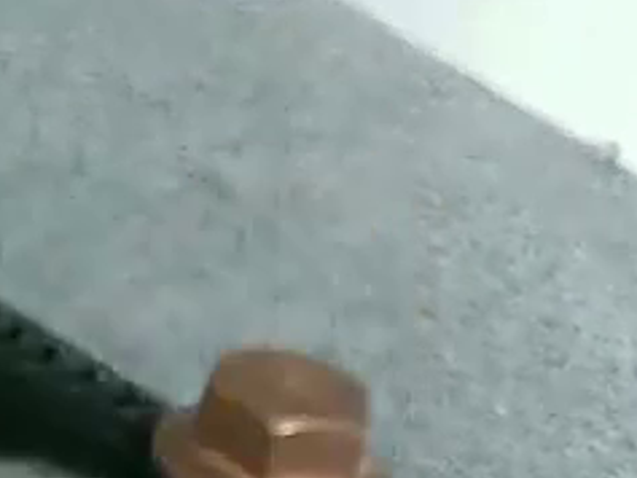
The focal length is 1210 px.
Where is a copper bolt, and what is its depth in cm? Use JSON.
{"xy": [270, 455], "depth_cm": 11.2}
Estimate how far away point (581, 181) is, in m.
0.463
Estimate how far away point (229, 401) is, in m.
0.114
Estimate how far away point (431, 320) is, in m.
0.365
